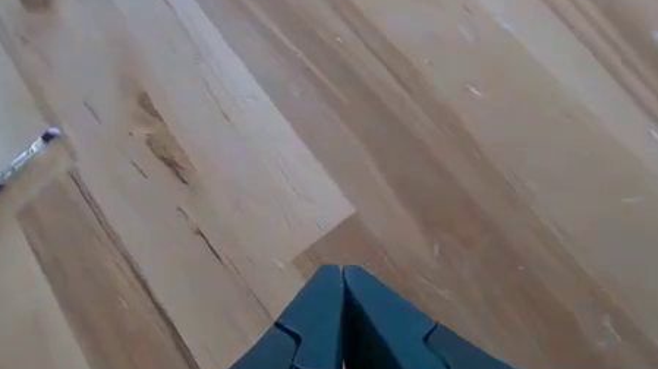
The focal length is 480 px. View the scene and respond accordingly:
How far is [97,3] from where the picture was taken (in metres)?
0.237

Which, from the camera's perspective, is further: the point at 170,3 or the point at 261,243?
the point at 170,3

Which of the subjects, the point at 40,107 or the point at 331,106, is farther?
the point at 40,107

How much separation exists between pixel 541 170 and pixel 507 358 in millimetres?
69

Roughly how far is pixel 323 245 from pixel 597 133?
0.109 metres

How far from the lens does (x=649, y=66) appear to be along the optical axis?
0.180 meters

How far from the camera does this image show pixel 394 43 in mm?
201

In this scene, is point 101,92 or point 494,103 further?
point 101,92

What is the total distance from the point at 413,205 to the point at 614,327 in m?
0.080

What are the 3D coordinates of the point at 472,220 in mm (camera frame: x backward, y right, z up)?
(-182, 54, -14)

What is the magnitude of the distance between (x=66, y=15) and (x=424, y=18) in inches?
7.08

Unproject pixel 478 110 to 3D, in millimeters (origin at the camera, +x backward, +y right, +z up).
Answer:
(-189, 57, 28)

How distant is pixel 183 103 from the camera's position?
0.216m

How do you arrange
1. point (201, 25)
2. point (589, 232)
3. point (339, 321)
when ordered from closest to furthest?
1. point (339, 321)
2. point (589, 232)
3. point (201, 25)

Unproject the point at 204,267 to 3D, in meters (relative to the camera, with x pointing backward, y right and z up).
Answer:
(-0.200, -0.054, -0.036)

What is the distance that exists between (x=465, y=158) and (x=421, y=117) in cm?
2.4

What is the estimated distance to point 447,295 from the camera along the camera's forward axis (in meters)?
0.179

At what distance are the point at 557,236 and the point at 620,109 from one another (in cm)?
5.2

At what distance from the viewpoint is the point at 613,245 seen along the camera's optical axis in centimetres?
17.1

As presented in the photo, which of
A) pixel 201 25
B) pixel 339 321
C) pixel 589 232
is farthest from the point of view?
pixel 201 25

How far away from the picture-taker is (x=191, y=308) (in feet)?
0.650

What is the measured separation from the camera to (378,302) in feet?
0.279

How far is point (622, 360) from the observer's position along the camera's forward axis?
0.164 meters
